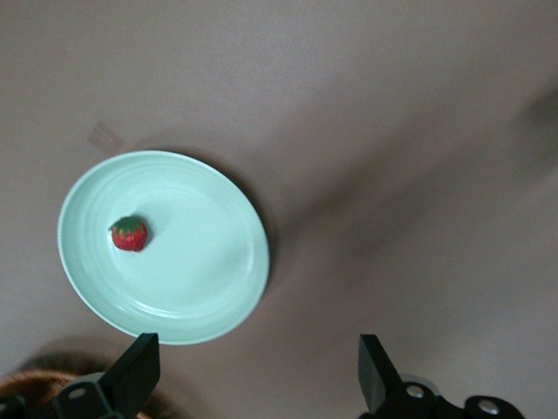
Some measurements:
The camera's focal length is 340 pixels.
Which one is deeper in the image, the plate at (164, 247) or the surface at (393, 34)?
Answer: The plate at (164, 247)
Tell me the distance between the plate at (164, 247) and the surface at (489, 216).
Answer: Roughly 31.6 centimeters
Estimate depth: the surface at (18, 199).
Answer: Roughly 33.2 centimeters
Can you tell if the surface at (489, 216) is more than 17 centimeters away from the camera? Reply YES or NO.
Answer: YES
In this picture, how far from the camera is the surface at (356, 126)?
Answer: Roughly 29.8 centimeters
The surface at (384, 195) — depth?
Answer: Roughly 31.7 centimeters
